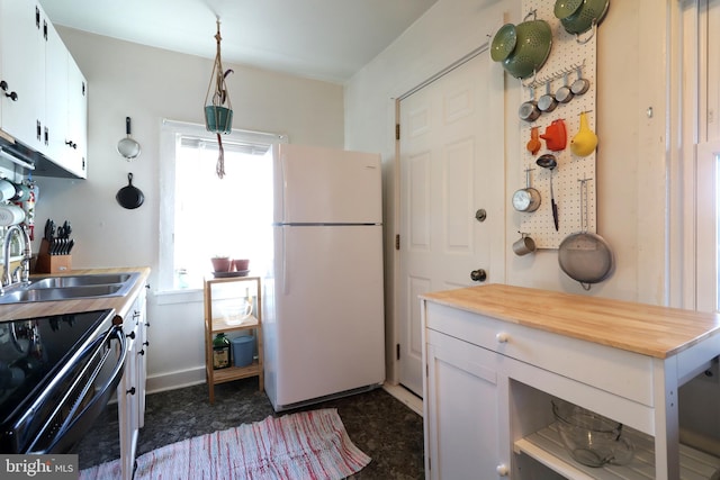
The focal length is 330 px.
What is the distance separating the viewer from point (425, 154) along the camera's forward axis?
2145 millimetres

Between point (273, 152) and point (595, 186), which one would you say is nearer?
point (595, 186)

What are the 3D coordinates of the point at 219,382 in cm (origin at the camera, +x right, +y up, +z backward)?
(-101, -103, -235)

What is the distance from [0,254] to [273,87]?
208cm

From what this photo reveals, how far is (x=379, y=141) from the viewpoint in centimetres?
256

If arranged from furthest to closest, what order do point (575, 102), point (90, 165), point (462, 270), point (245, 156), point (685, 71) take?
point (245, 156)
point (90, 165)
point (462, 270)
point (575, 102)
point (685, 71)

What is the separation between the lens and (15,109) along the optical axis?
4.08ft

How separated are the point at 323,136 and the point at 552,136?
6.79 ft

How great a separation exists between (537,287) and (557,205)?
0.37 metres

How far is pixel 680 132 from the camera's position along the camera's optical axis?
1.06 m

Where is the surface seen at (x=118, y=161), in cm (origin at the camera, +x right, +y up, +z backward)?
(-169, 55, -229)

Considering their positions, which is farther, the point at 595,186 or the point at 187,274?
the point at 187,274

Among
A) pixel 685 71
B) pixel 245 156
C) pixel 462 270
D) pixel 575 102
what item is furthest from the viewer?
pixel 245 156

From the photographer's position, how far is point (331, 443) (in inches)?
69.4

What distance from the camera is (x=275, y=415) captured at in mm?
2047

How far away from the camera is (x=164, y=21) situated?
2.08 meters

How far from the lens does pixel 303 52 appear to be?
2.46m

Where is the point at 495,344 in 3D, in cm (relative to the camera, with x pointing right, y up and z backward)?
(44, -34, -105)

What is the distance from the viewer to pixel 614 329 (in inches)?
32.4

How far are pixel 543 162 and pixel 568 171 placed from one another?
0.10 m

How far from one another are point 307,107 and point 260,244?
1.36 meters

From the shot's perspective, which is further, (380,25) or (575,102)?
(380,25)

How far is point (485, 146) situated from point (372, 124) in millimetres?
1170
